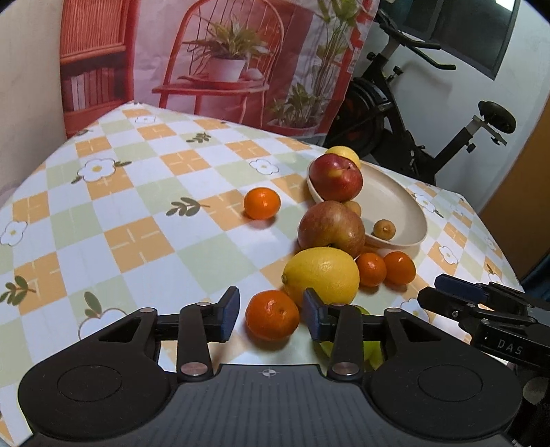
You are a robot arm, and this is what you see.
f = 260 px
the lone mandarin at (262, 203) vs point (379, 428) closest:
point (379, 428)
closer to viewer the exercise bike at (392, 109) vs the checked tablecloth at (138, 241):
the checked tablecloth
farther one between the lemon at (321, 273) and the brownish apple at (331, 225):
the brownish apple
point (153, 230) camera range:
241 millimeters
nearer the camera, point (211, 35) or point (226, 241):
point (226, 241)
